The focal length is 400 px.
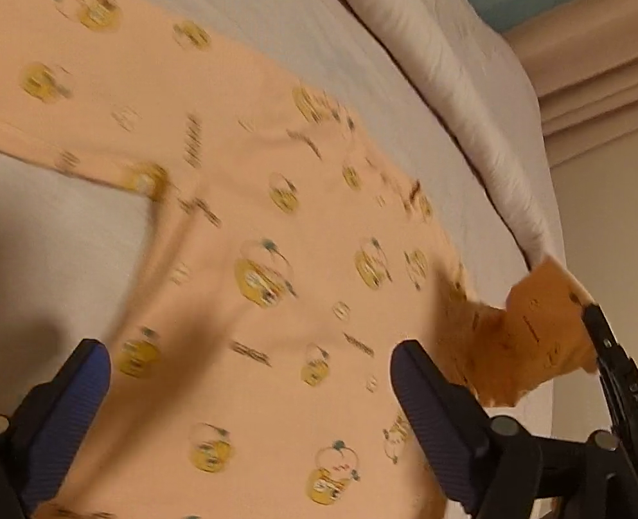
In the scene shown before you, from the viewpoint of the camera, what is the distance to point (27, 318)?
0.13 meters

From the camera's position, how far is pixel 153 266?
0.573 feet

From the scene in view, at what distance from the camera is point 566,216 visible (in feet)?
4.57

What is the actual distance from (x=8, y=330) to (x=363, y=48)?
424 millimetres

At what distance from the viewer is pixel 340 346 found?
0.26m

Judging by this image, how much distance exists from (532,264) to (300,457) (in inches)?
28.89

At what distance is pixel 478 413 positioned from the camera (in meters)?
0.09

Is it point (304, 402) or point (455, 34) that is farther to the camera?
point (455, 34)

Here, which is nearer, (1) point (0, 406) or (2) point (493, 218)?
(1) point (0, 406)

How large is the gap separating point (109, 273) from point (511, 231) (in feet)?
2.33

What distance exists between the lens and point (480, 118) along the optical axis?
0.50m

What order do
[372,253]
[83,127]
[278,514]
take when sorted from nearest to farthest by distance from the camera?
[83,127], [278,514], [372,253]

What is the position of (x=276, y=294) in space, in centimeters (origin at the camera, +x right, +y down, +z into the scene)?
(-2.4, 2.0, 22.6)

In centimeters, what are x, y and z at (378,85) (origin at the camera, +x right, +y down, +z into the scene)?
(7.0, -18.7, 39.9)

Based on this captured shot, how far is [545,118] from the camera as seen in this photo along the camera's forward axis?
1289 mm

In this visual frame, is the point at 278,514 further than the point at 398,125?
No

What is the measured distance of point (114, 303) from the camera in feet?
0.51

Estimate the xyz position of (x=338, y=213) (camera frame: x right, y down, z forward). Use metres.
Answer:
(0.015, -0.033, 0.287)

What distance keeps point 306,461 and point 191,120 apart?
0.21 meters

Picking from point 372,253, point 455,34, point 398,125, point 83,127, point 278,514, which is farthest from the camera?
point 455,34

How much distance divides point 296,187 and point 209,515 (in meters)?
0.20

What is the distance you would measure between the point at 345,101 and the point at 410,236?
0.14m

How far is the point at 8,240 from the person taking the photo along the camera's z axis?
4.88 inches
